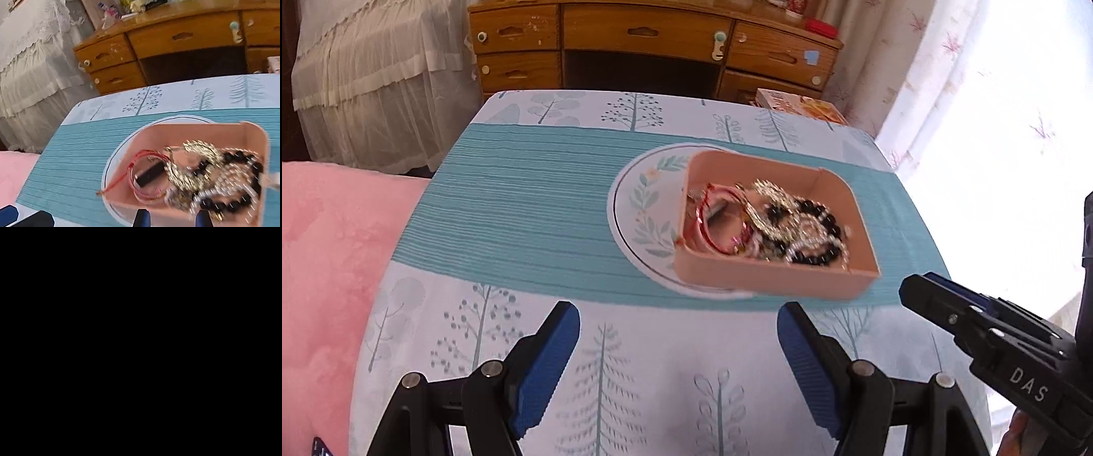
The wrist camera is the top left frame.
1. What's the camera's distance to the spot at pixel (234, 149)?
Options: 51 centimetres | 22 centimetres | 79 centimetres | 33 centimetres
22 centimetres
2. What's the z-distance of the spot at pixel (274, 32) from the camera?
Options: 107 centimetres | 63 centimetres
63 centimetres
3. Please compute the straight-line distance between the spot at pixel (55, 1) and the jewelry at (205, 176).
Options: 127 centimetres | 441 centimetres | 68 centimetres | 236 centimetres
127 centimetres
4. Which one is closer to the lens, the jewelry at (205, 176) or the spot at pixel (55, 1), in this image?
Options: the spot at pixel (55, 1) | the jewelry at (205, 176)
the jewelry at (205, 176)
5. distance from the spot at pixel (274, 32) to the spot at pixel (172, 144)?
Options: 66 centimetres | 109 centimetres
66 centimetres
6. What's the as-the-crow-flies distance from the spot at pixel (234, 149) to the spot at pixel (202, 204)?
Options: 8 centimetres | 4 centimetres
8 centimetres
